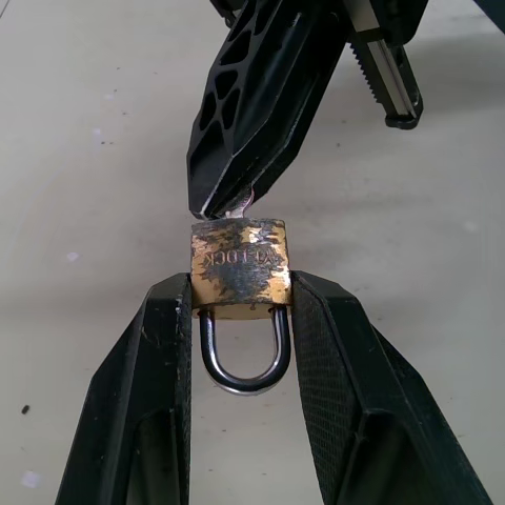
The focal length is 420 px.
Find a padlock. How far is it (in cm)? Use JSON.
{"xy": [239, 253], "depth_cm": 10.5}
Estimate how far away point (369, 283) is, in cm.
17.7
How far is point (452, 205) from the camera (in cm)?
19.9
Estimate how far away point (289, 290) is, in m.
0.102
